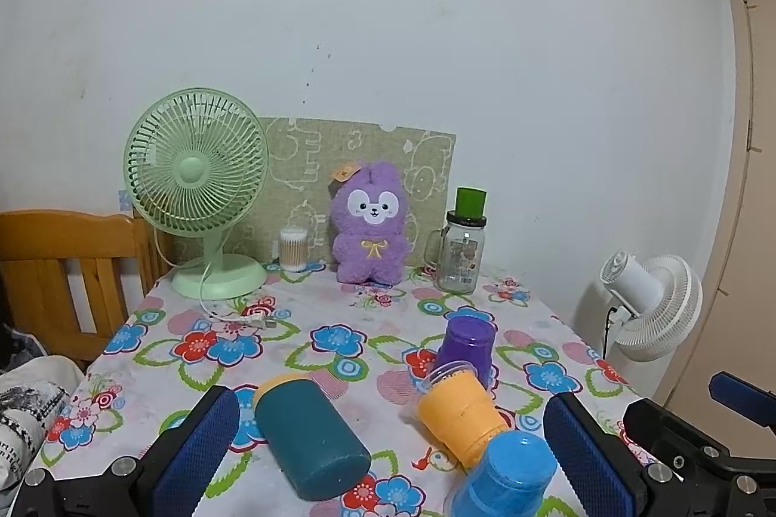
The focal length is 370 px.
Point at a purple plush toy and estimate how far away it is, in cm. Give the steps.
Location: (370, 248)
Opposite edges: (367, 164), (372, 280)
Span in the image = √((372 - 367)² + (280 - 164)²) = 116 px
Real span ≈ 21.6 cm
Distance from the camera = focal length · real span / span in the image = 370 · 21.6 / 116 = 68.9 cm
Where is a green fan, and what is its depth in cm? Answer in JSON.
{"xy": [194, 156], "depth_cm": 41.8}
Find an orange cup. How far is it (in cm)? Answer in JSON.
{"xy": [456, 407], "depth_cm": 30.0}
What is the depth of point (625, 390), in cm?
41.5
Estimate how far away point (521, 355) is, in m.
0.486
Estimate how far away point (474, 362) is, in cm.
36.8
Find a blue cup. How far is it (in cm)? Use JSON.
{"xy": [496, 501], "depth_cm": 20.8}
